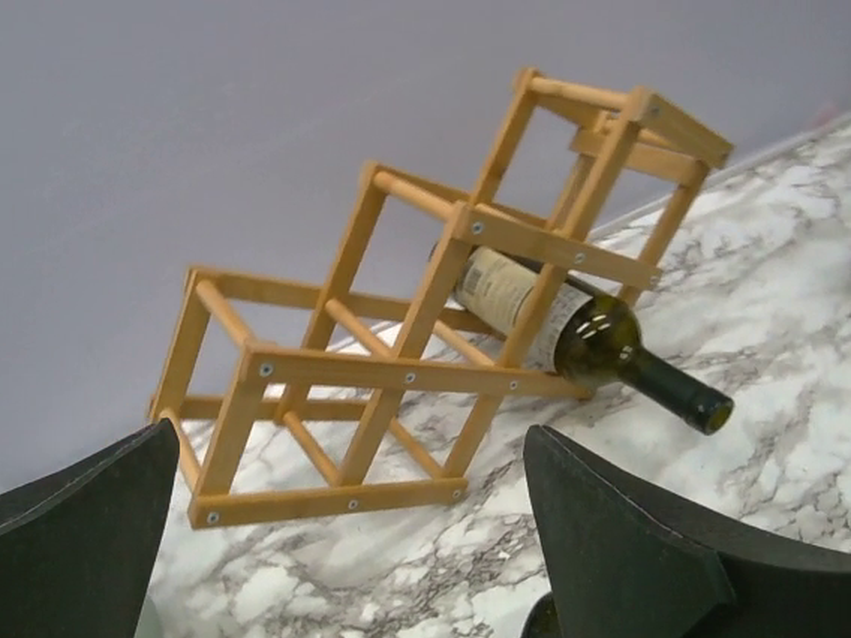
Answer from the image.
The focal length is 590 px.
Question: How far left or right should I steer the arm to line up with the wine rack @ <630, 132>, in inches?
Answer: 6.9in to the right.

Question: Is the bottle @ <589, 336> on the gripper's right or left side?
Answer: Right.

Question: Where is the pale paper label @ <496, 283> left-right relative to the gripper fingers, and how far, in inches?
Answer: 4.3in to the right.

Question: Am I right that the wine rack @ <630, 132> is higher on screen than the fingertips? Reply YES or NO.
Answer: YES.

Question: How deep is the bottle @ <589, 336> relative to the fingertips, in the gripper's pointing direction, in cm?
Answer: 21.5cm.

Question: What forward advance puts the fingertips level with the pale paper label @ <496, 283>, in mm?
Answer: 291mm.

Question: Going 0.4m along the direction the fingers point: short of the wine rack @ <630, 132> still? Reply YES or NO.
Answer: NO.

